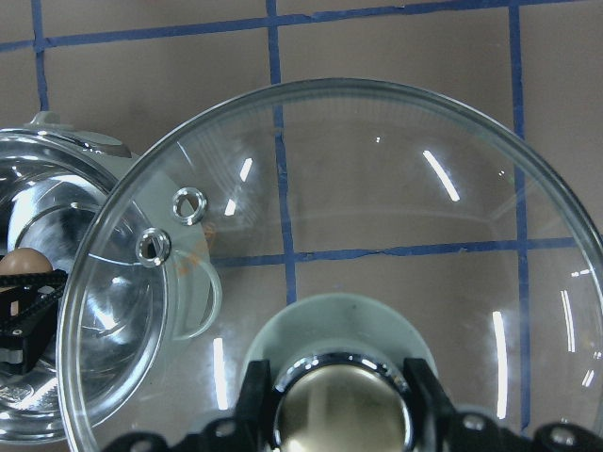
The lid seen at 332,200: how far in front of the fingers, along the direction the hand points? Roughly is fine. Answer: 29 centimetres in the pointing direction.
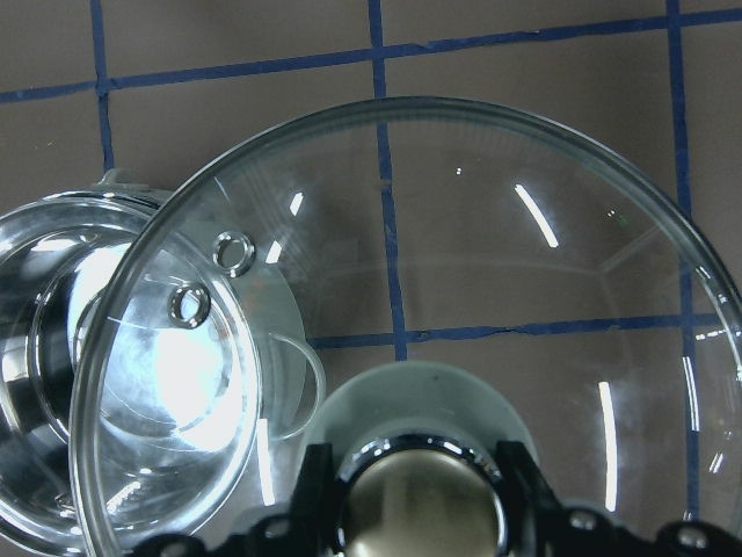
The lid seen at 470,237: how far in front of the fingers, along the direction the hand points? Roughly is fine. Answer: 29 centimetres in the pointing direction.
